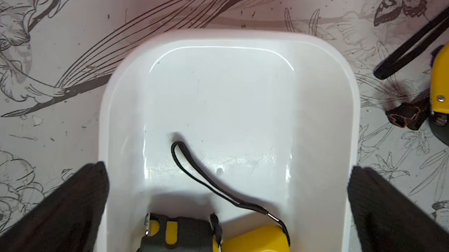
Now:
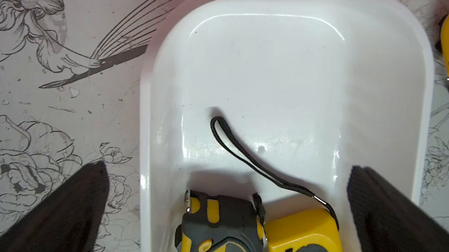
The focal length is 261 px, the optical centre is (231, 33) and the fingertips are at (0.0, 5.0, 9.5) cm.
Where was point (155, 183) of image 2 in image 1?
[114, 208]
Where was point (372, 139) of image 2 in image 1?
[317, 160]
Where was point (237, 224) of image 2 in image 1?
[194, 244]
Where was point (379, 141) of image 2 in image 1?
[322, 162]
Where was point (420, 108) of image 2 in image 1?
[350, 134]
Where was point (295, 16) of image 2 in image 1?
[250, 48]
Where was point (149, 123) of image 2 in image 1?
[107, 150]
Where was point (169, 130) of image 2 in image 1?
[131, 155]
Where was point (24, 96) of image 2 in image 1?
out of view
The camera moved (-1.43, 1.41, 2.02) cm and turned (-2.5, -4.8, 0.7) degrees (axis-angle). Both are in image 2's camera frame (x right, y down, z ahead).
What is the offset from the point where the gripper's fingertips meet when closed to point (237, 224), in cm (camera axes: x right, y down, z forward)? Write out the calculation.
Same point in image 1: (194, 244)
Lens distortion: small
Without the rotation = (194, 244) rotated by (2.5, 4.8, -0.7) degrees = (219, 225)
Shift in x = 219 - 237 = -18 px
Pixels from centre = 219 - 231 = -12 px
Depth = (focal length * move right - pixels from centre * move ahead) / shift = (261 * (-1.43) - (-12) * 2.02) / (-18) = (-373.23 - (-24.24)) / (-18) = -348.99 / (-18) = 19.4 cm
Right of the camera ≈ 0.5 cm
Down from the camera ≈ 13.3 cm
From the fingertips = (right, down, depth) - fingertips = (0.5, 13.3, 19.4) - (0.0, 5.0, 9.5) = (0.5, 8.3, 9.9) cm
Between the fingers? no
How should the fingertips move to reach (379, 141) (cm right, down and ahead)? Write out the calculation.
Same point in image 1: (322, 162)
Lens distortion: small
Without the rotation = (322, 162) rotated by (2.5, 4.8, -0.7) degrees = (347, 151)
Shift in x = 347 - 379 = -32 px
Pixels from centre = 347 - 231 = 116 px
Depth = (focal length * move right - pixels from centre * move ahead) / shift = (261 * (-1.43) - 116 * 2.02) / (-32) = (-373.23 - 234.32) / (-32) = -607.55 / (-32) = 19.0 cm
Right of the camera ≈ 10.8 cm
Down from the camera ≈ 7.4 cm
From the fingertips = (right, down, depth) - fingertips = (10.8, 7.4, 19.0) - (0.0, 5.0, 9.5) = (10.8, 2.4, 9.5) cm
Between the fingers? no
